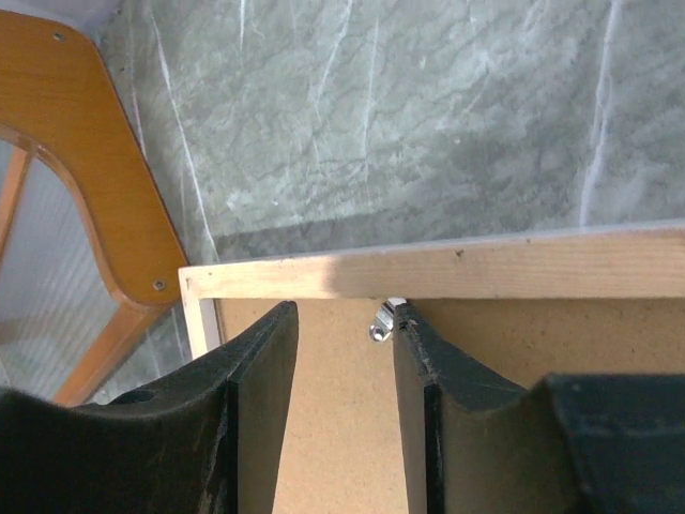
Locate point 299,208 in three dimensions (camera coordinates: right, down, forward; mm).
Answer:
(-18, -20, 195)

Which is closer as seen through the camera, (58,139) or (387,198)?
(387,198)

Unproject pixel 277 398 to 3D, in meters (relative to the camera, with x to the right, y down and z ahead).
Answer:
(-0.016, 0.036, 0.118)

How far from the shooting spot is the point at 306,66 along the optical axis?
181mm

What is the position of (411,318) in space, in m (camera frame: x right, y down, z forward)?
(0.019, 0.016, 0.124)

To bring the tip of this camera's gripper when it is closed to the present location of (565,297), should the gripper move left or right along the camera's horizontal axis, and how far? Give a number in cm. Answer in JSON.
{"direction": "right", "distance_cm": 5.3}

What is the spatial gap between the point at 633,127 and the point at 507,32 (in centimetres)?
4.4

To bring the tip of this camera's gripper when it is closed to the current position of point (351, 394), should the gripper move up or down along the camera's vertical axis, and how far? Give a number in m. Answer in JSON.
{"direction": "down", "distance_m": 0.034}

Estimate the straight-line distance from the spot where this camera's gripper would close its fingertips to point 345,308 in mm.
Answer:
24

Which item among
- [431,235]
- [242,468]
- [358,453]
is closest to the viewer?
[242,468]

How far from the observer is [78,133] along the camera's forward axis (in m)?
0.255

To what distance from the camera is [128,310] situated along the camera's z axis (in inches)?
10.37

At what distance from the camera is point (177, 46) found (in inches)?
9.37

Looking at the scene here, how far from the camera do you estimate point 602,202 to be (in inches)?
4.64

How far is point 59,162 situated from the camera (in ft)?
0.798

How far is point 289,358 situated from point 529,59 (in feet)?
0.354

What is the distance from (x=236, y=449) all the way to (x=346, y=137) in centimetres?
12.2

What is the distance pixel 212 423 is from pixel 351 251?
0.101m

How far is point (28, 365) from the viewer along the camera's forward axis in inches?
18.56

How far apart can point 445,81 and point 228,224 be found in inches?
5.10

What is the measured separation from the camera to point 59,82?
0.263 m

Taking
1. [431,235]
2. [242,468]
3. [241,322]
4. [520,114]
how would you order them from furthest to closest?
[241,322]
[431,235]
[520,114]
[242,468]

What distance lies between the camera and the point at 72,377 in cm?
35.2

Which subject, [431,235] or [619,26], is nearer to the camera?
[619,26]

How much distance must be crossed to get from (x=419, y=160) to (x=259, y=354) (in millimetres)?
87

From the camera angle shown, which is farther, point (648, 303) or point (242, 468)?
point (648, 303)

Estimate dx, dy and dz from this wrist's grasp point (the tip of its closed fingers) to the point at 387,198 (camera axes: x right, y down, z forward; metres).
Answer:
(0.015, -0.039, 0.014)
